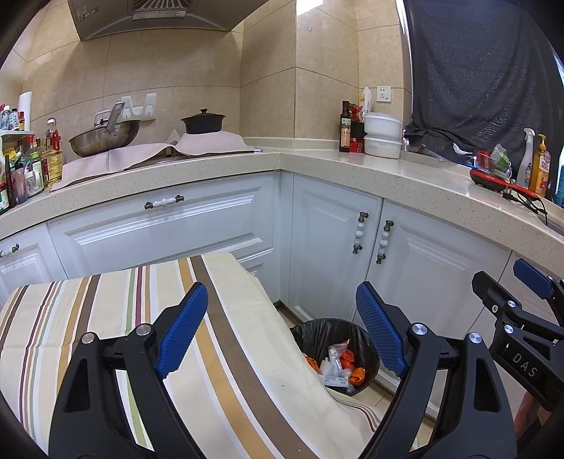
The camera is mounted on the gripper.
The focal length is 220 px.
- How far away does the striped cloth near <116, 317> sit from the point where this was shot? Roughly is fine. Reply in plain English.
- The depth is 29 centimeters.
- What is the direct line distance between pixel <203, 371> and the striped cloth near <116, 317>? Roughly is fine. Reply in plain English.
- About 21 centimeters, straight-line.
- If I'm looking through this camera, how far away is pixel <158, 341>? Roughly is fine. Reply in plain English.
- About 7 centimeters.
